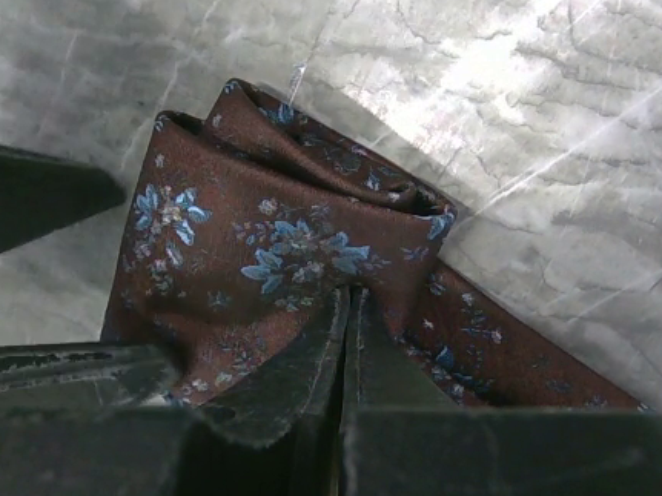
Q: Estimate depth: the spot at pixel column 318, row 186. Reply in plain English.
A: Around 13.4 centimetres.
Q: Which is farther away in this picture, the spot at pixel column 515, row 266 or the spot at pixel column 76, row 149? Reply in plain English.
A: The spot at pixel column 76, row 149 is farther.
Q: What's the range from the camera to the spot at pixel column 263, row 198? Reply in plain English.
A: The camera is 13.2 centimetres from the spot at pixel column 263, row 198.
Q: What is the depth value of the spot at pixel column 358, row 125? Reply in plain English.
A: I'd estimate 14.9 centimetres.
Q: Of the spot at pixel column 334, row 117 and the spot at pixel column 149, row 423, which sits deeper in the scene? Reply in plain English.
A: The spot at pixel column 334, row 117, by depth.
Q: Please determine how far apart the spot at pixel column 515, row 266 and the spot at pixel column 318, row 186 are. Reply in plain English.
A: approx 5.3 centimetres
